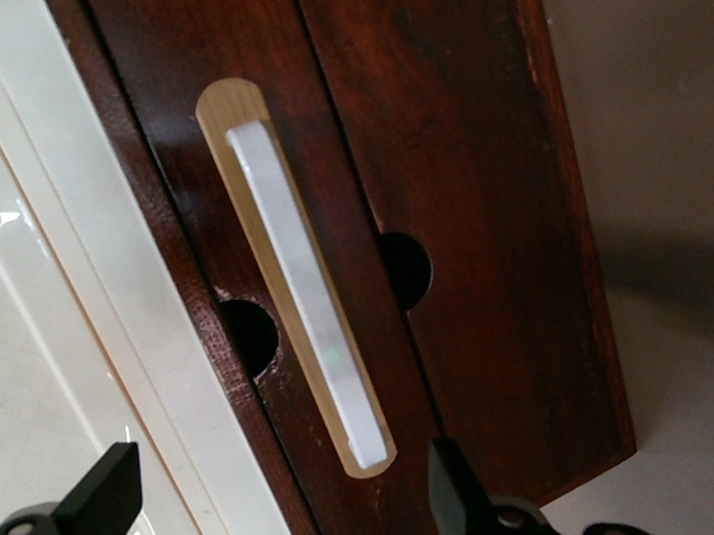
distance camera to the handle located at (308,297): 0.20 m
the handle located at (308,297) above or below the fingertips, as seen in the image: above
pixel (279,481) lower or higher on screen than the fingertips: lower
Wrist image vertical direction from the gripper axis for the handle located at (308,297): up
